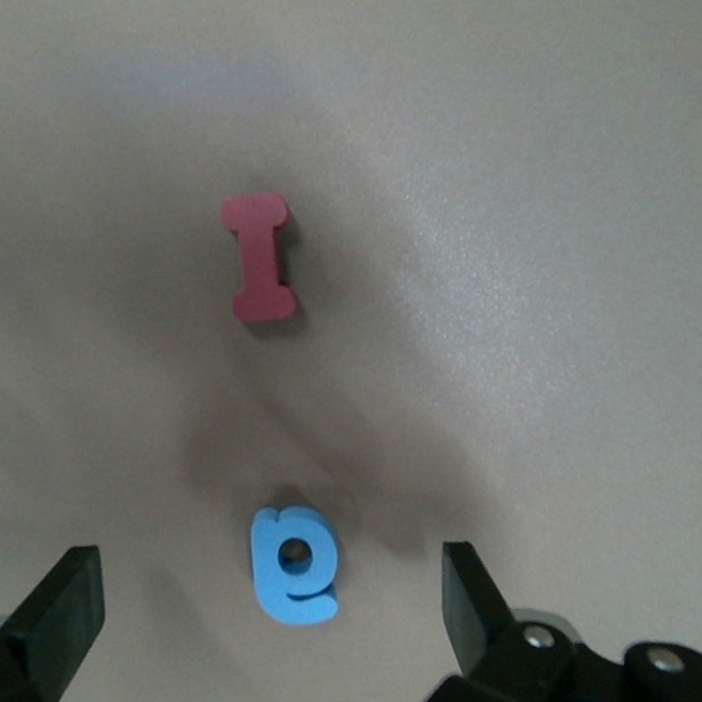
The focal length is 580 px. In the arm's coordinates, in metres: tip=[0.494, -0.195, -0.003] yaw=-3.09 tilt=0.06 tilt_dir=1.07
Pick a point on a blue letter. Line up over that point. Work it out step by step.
Blue letter: at (294, 588)
Going straight down, the gripper lands at: (273, 555)
Offset right in the picture ≈ 0.006 m
Offset up in the picture ≈ -0.007 m
Picture right, in the arm's axes = (cos(yaw), sin(yaw)) = (cos(-3.09), sin(-3.09)) = (-0.999, -0.052)
Picture up, in the arm's axes = (-sin(yaw), cos(yaw)) = (0.052, -0.999)
Move = offset right * picture right + offset up * picture up = 0.006 * (-0.999, -0.052) + (-0.007) * (0.052, -0.999) = (-0.006, 0.007) m
Target = tip + move = (0.494, -0.195) + (-0.006, 0.007) = (0.488, -0.188) m
Length of the move = sqrt((-0.006)^2 + 0.007^2) = 0.009 m
Already lined up (within 0.02 m)? 0.009 < 0.02, so yes
